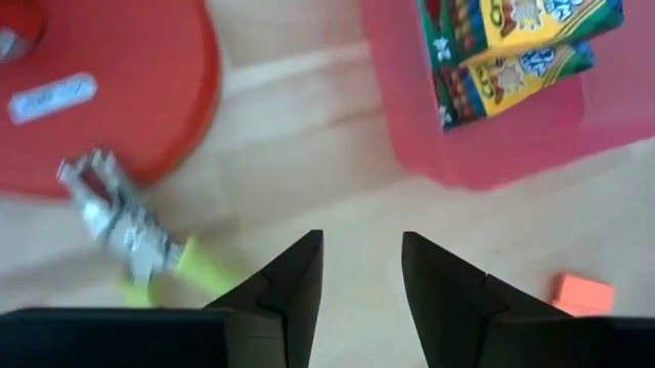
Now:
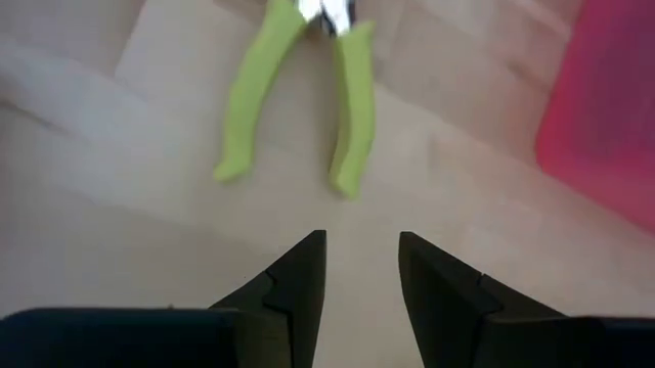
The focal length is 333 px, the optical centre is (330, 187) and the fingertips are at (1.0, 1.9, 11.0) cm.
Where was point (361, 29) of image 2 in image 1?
[187, 249]
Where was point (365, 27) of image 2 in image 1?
[190, 244]
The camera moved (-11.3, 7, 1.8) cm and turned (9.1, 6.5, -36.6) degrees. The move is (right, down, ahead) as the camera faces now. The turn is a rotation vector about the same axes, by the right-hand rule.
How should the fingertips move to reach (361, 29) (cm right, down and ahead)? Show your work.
Match in image 1: (187, 249)
Lens distortion: small
With the camera's turn undone = (187, 249) rotated by (-9.1, -6.5, 36.6) degrees = (112, 188)
Disparity in x = 112 - 361 = -249 px
Pixels from centre = 112 - 330 = -218 px
Depth = (focal length * move right - pixels from centre * move ahead) / disparity = (333 * (-11.3) - (-218) * 1.8) / (-249) = (-3762.9 - (-392.4)) / (-249) = -3370.5 / (-249) = 13.5 cm
Right of the camera = (x - centre x) * depth / focal length = (361 - 330) * 13.5 / 333 = 1.3 cm
Down from the camera = (y - centre y) * depth / focal length = (29 - 187) * 13.5 / 333 = -6.4 cm
From the fingertips = (right, down, depth) - fingertips = (1.3, -6.4, 13.5) - (1.0, 1.9, 11.0) = (0.3, -8.3, 2.5) cm
Between the fingers? no
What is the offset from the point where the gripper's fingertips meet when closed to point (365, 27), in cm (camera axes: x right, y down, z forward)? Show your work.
Match in image 1: (190, 244)
Lens distortion: small
With the camera's turn undone = (190, 244) rotated by (-9.1, -6.5, 36.6) degrees = (118, 185)
Disparity in x = 118 - 365 = -247 px
Pixels from centre = 118 - 330 = -212 px
Depth = (focal length * move right - pixels from centre * move ahead) / disparity = (333 * (-11.3) - (-212) * 1.8) / (-247) = (-3762.9 - (-381.6)) / (-247) = -3381.3 / (-247) = 13.7 cm
Right of the camera = (x - centre x) * depth / focal length = (365 - 330) * 13.7 / 333 = 1.4 cm
Down from the camera = (y - centre y) * depth / focal length = (27 - 187) * 13.7 / 333 = -6.6 cm
From the fingertips = (right, down, depth) - fingertips = (1.4, -6.6, 13.7) - (1.0, 1.9, 11.0) = (0.4, -8.5, 2.7) cm
Between the fingers? no
